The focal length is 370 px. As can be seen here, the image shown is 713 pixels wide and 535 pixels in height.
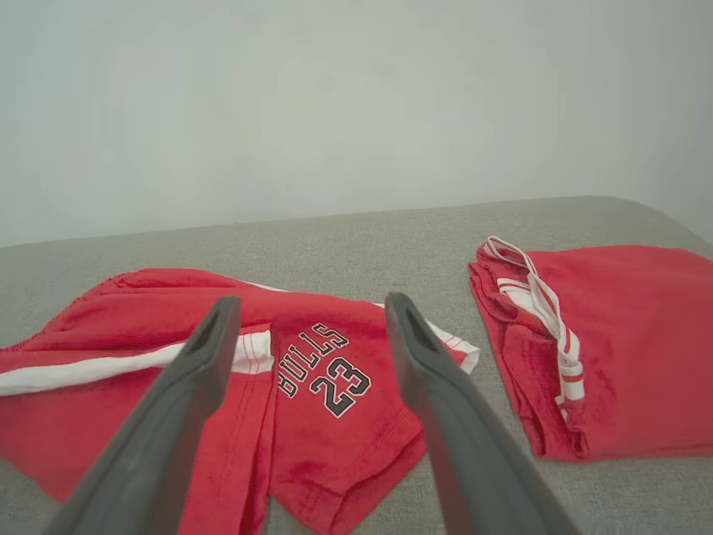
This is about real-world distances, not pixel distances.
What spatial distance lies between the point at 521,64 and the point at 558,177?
0.192 metres

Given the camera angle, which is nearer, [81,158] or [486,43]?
[486,43]

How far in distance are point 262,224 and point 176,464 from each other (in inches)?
17.36

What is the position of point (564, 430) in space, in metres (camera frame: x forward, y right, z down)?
(0.205, 0.118, 0.092)

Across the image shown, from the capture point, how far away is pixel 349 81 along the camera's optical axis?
0.560m

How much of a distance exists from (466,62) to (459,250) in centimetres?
33.2

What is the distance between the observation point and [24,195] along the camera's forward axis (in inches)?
25.36

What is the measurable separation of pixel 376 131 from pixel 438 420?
1.905ft

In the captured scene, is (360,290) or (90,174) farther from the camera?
(90,174)

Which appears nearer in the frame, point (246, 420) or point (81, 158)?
point (246, 420)

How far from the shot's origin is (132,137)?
59.4 centimetres

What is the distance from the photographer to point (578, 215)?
1.448ft

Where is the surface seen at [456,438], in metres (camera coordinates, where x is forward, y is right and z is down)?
(0.066, 0.019, 0.032)

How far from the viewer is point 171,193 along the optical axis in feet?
2.117

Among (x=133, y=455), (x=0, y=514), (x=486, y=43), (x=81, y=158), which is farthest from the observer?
(x=81, y=158)

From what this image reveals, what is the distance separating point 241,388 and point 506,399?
6.78 inches

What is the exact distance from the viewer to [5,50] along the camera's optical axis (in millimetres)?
524

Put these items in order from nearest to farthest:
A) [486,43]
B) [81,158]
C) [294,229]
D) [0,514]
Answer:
[0,514] → [294,229] → [486,43] → [81,158]

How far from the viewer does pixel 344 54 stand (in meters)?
0.542

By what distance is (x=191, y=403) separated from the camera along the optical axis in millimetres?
70

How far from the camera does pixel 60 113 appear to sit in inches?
22.55

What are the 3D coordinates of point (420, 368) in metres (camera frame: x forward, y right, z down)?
(0.082, 0.014, 0.023)

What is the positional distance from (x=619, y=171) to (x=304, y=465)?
27.05 inches
